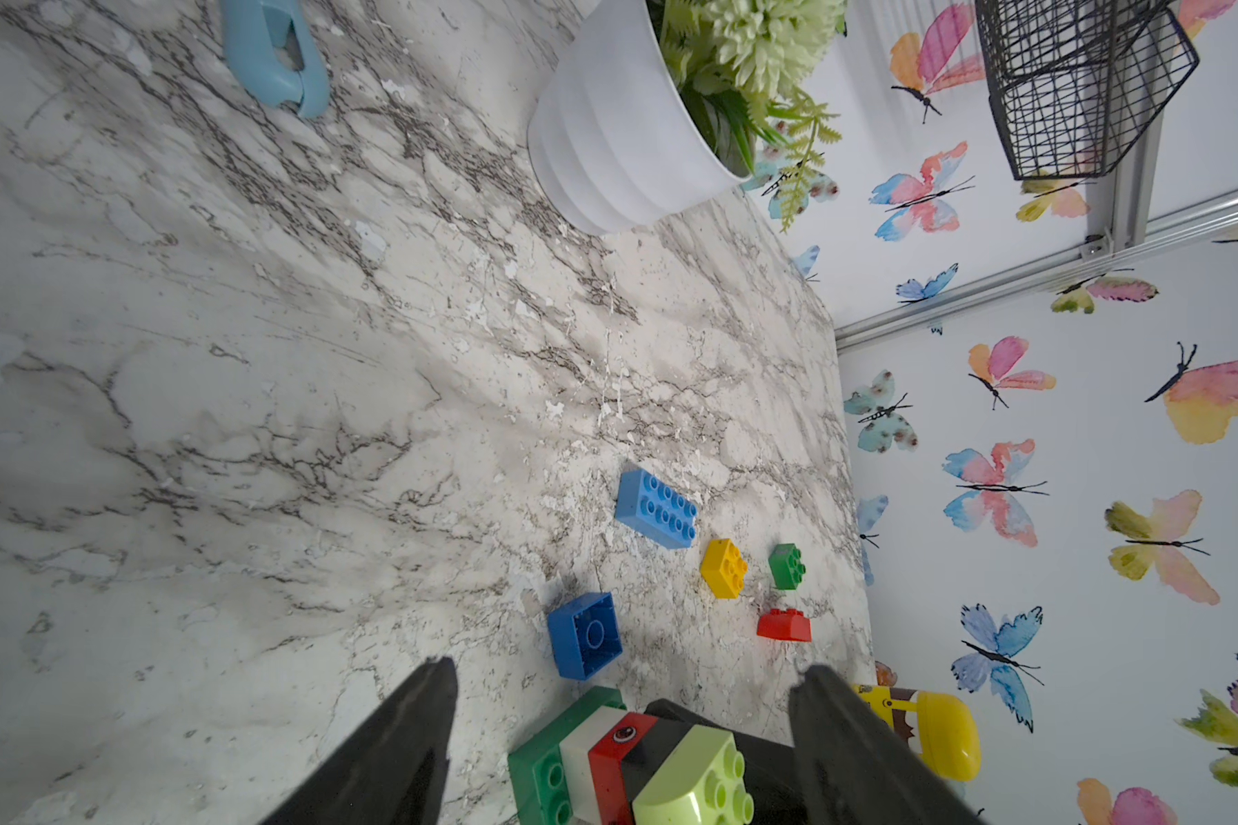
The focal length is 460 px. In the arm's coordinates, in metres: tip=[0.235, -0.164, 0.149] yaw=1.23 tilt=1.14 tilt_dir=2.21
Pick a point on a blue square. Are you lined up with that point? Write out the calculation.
Blue square: pixel (583, 628)
Where the gripper would land, going straight down: (340, 655)
Error right in the image ≈ 0.111 m
Error up in the image ≈ 0.008 m
Image right, in the arm's axes = (cos(yaw), sin(yaw)) = (cos(1.23), sin(1.23)) = (0.334, 0.942)
Image up, in the arm's axes = (-sin(yaw), cos(yaw)) = (-0.942, 0.334)
Move = error right * image right + error up * image up = 0.111 * (0.334, 0.942) + 0.008 * (-0.942, 0.334) = (0.030, 0.107) m
Goal = tip + move = (0.235, -0.164) + (0.030, 0.107) = (0.265, -0.057) m
Distance to move = sqrt(0.030^2 + 0.107^2) = 0.111 m
Lined up (within 0.02 m)? 0.111 >= 0.02, so no
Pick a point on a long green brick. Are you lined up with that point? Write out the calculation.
Long green brick: pixel (538, 777)
Where the gripper would land, going straight down: (340, 655)
Error right in the image ≈ 0.087 m
Error up in the image ≈ -0.050 m
Image right, in the arm's axes = (cos(yaw), sin(yaw)) = (cos(1.23), sin(1.23)) = (0.334, 0.942)
Image up, in the arm's axes = (-sin(yaw), cos(yaw)) = (-0.942, 0.334)
Move = error right * image right + error up * image up = 0.087 * (0.334, 0.942) + (-0.050) * (-0.942, 0.334) = (0.076, 0.065) m
Goal = tip + move = (0.235, -0.164) + (0.076, 0.065) = (0.311, -0.099) m
Distance to move = sqrt(0.076^2 + 0.065^2) = 0.100 m
Lined up (within 0.02 m)? 0.100 >= 0.02, so no
